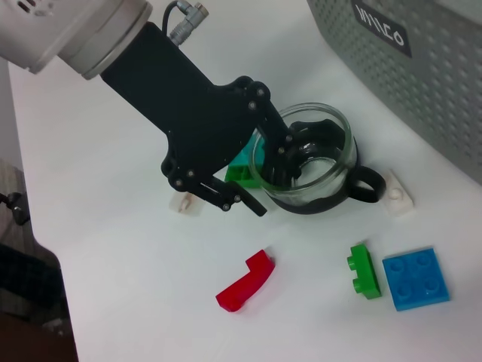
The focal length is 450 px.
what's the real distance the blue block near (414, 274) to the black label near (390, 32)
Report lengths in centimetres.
14.4 centimetres.
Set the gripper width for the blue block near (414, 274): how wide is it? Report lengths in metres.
0.031 metres.
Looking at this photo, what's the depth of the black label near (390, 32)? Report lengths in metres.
0.257 metres.
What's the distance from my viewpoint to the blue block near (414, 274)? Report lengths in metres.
0.282 metres.
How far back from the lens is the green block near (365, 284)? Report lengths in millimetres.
287 millimetres.
